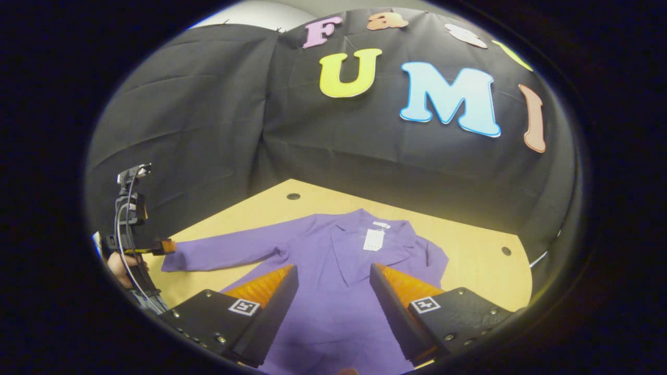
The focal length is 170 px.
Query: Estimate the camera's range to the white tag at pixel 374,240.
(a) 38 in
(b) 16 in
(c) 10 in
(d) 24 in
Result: b
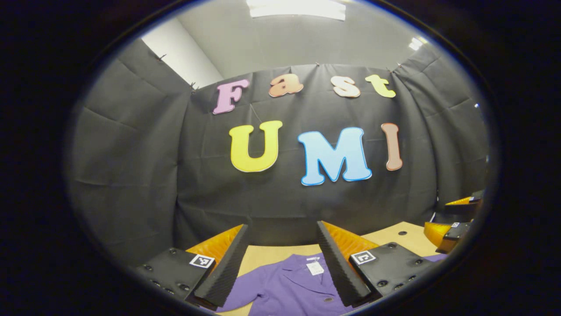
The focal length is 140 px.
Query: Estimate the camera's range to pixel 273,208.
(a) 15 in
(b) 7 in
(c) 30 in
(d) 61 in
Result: c
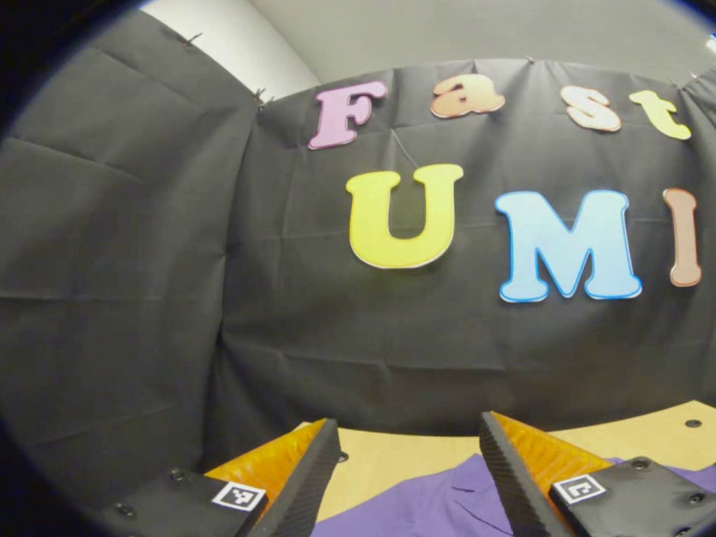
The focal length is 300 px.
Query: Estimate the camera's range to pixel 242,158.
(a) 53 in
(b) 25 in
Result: a
